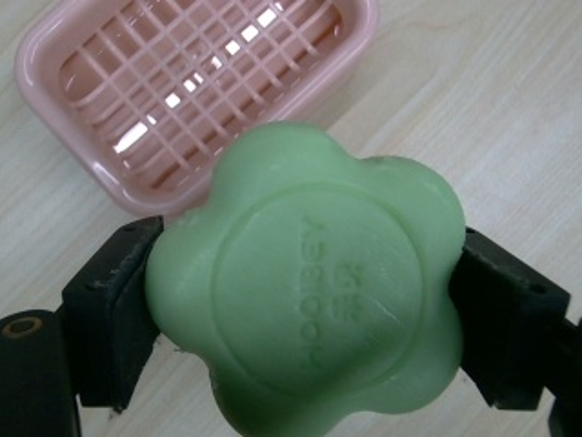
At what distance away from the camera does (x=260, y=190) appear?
6.9 centimetres

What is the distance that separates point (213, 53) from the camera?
16.0 cm

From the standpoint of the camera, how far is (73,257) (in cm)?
16.2

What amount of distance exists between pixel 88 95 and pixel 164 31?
0.131 feet

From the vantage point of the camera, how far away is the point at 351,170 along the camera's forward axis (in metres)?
0.07

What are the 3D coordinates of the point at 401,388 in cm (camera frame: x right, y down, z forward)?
(2.1, 3.3, 7.8)

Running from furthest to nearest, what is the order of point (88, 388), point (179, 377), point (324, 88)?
point (179, 377) > point (324, 88) > point (88, 388)

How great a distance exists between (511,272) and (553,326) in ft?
0.04

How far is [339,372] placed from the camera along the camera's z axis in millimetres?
75

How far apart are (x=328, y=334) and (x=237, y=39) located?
0.13m

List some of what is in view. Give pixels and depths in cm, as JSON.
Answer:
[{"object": "table", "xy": [528, 117], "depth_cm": 18.9}]

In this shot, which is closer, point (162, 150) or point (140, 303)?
point (140, 303)

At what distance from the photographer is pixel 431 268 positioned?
0.252ft

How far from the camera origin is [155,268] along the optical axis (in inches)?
2.88

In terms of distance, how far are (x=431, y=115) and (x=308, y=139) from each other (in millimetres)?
130

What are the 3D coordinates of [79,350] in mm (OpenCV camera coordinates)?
(-37, 23, 66)

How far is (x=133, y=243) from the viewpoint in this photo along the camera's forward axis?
7.9 centimetres

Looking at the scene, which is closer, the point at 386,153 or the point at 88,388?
the point at 88,388
